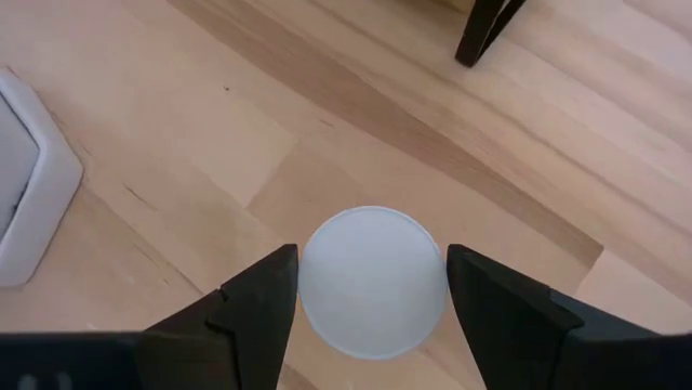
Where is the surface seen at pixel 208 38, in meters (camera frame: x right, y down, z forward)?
(-0.079, -0.093, 0.204)

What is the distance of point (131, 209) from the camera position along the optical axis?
0.627ft

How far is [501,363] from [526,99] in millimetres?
151

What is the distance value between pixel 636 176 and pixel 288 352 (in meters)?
0.19

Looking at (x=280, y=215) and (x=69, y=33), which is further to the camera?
(x=69, y=33)

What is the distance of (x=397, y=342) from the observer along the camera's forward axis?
0.335ft

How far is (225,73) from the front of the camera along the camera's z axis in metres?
0.20

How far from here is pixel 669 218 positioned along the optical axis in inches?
6.66

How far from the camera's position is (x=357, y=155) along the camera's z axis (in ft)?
0.61

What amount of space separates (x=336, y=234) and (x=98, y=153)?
16.8cm

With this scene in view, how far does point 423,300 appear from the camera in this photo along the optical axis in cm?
10.4

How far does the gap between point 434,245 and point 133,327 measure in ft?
0.54

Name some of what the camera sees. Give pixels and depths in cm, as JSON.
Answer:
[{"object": "white cap", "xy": [373, 283], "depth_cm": 10.5}]

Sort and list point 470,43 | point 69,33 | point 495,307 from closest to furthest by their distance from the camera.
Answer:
1. point 495,307
2. point 470,43
3. point 69,33

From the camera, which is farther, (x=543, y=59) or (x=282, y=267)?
(x=543, y=59)

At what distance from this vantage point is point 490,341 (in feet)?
0.27

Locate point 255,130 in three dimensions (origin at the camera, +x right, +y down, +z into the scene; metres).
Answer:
(-0.048, -0.037, 0.193)

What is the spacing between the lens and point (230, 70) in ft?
0.66
